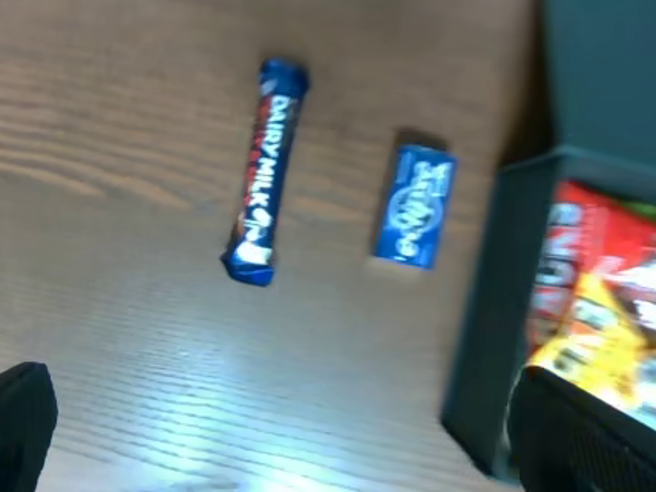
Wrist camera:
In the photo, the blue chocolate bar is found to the left of the gripper.
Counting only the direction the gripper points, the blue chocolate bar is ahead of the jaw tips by 229 mm.
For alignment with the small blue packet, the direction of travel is right.
